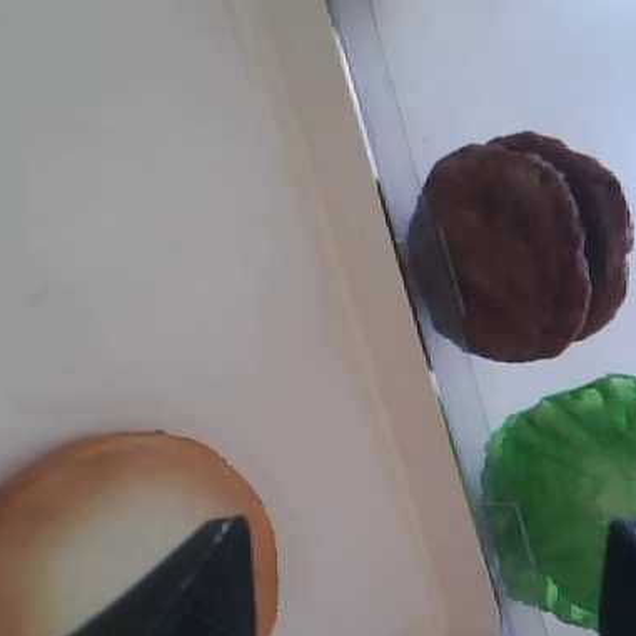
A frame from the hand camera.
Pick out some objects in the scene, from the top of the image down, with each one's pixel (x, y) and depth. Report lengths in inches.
brown meat patty: [603, 209]; 12.1 in
brown meat patty: [498, 236]; 12.4 in

